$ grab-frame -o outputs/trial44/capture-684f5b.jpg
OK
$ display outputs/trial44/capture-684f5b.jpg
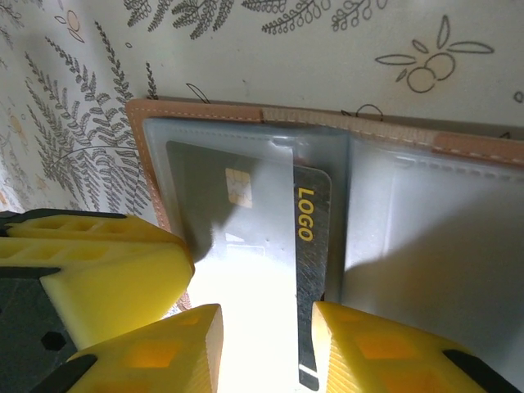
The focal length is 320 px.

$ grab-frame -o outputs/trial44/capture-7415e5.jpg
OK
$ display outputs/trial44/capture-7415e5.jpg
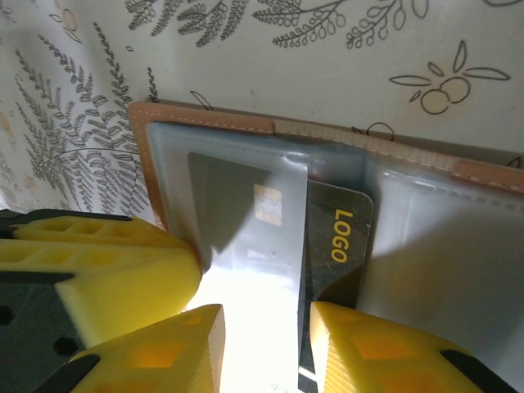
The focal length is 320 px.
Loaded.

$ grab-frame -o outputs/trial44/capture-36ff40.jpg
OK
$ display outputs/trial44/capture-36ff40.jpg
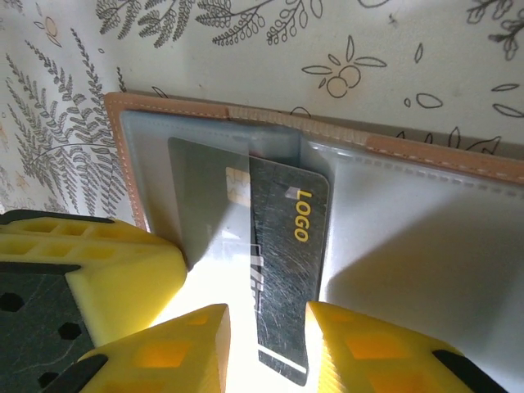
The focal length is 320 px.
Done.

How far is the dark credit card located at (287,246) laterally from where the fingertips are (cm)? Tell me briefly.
Should be 0.6 cm right.
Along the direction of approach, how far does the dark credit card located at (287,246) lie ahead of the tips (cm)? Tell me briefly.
Approx. 1.2 cm.
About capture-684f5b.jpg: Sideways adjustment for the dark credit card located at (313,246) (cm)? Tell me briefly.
1.2 cm right, more or less.
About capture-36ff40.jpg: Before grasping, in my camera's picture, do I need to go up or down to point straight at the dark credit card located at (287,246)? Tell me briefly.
Up.
